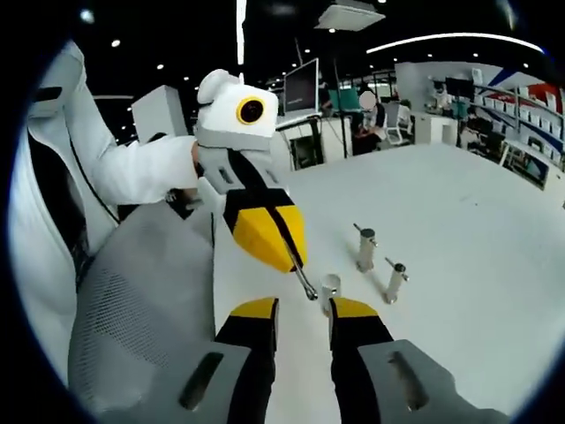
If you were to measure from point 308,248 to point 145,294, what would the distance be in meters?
0.27

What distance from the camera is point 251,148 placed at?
7.02 inches

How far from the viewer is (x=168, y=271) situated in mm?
242

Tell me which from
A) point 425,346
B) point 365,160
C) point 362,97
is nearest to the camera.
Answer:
point 425,346

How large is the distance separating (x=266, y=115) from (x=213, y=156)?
0.205 feet

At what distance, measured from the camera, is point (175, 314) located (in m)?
0.21

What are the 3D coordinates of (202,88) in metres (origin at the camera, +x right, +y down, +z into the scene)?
(-0.085, -0.120, 0.131)

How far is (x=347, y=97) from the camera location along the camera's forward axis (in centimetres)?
156.6

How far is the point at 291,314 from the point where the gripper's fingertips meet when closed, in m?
0.11

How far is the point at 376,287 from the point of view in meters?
0.22

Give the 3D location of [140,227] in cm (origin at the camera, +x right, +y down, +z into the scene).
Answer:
(-24.5, 1.8, 22.7)

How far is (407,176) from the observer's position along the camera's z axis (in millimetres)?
470

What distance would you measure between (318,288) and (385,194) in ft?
0.95

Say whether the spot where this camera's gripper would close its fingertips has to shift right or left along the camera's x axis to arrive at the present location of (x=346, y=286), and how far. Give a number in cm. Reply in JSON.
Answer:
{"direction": "right", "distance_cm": 6.7}

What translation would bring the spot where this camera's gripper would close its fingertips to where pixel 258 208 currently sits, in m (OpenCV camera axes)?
(-0.028, -0.067, 0.000)

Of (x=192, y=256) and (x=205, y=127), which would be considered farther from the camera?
(x=192, y=256)

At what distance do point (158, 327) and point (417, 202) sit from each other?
524 mm

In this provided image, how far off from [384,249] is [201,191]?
0.27 m

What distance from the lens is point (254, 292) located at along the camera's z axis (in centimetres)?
25.2

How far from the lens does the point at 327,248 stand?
0.30m

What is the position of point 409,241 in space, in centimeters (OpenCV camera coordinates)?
(19.4, 4.3, 27.0)

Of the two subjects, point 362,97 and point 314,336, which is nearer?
point 314,336

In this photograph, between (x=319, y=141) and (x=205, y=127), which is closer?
(x=205, y=127)

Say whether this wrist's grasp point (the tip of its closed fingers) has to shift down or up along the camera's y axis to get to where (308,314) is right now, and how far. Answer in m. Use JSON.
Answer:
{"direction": "down", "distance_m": 0.060}

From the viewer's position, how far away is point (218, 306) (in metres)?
0.24

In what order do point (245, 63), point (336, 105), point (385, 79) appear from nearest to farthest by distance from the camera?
point (336, 105)
point (245, 63)
point (385, 79)

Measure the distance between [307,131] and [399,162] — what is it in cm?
156.2
